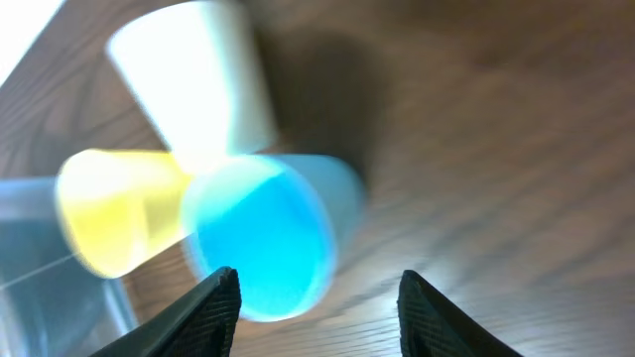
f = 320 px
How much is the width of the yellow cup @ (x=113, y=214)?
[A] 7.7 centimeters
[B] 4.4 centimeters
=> [A] 7.7 centimeters
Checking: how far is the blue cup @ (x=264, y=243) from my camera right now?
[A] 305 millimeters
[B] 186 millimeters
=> [B] 186 millimeters
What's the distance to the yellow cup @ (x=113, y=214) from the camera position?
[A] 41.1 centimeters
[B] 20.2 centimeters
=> [B] 20.2 centimeters
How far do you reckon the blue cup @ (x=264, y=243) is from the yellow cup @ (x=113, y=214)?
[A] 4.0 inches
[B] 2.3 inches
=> [A] 4.0 inches
